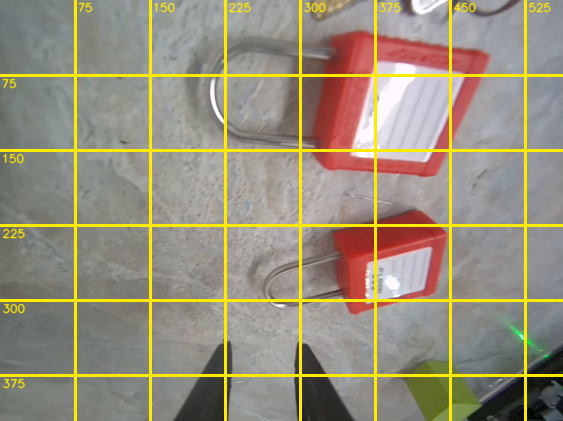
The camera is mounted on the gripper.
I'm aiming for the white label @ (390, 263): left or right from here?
Right

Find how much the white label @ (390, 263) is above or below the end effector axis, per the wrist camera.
Up by 0.6 inches

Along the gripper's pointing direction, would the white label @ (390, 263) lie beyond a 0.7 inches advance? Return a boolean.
True

